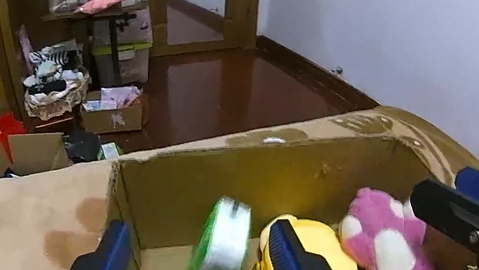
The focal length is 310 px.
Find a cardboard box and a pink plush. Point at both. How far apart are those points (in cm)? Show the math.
Cardboard box: at (130, 119), depth ≈ 118.3 cm
Pink plush: at (381, 230), depth ≈ 20.8 cm
Gap in the image plane ≈ 44.9 cm
Depth gap = 118.3 - 20.8 = 97.5 cm
Distance = sqrt(gap in the image plane^2 + depth gap^2) = sqrt(44.9^2 + 97.5^2) = 107.3 cm
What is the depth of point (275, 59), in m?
2.020
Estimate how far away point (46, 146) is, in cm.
72.8
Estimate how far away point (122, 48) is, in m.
1.371
